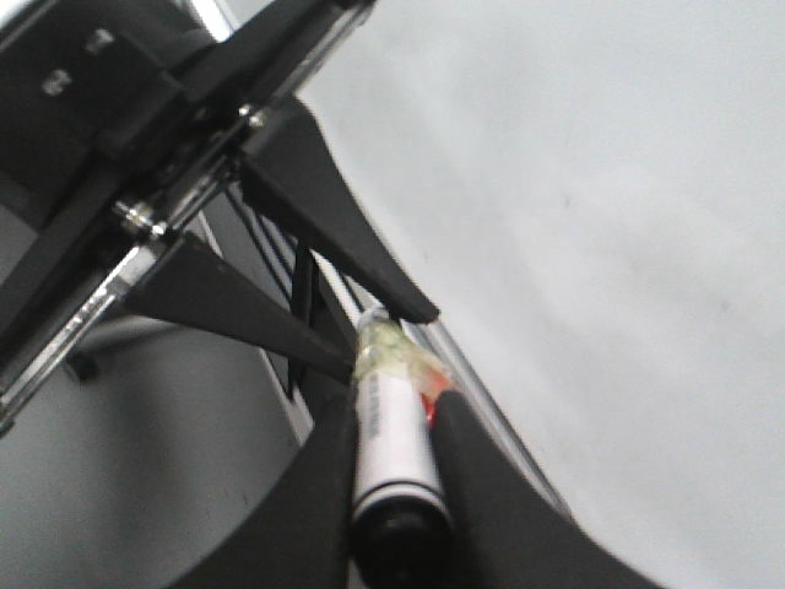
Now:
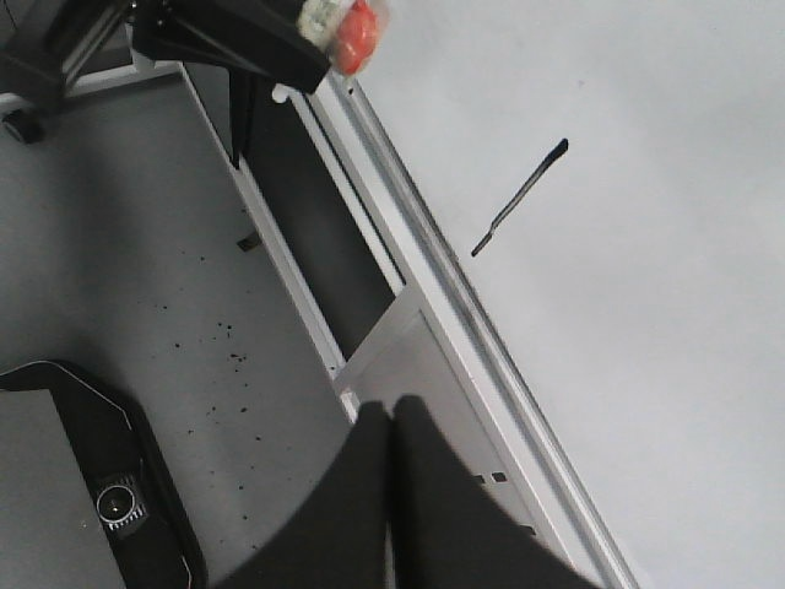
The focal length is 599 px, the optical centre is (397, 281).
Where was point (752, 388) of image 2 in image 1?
out of view
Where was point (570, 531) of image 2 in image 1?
out of view
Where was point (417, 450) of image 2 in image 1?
on the gripper
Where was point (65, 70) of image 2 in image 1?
moved
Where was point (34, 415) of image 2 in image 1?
out of view
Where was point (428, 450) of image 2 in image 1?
on the gripper
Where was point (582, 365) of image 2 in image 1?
out of view
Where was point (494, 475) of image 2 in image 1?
out of view
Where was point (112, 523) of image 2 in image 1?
out of view
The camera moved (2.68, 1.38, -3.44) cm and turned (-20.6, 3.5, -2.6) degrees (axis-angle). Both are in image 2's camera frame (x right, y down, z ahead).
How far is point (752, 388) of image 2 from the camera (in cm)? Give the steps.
Match in image 1: out of view, so can't triangulate
Estimated depth ≈ 20.2 cm
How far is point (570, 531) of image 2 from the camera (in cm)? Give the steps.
Match in image 1: out of view, so can't triangulate
Estimated depth ≈ 36.0 cm
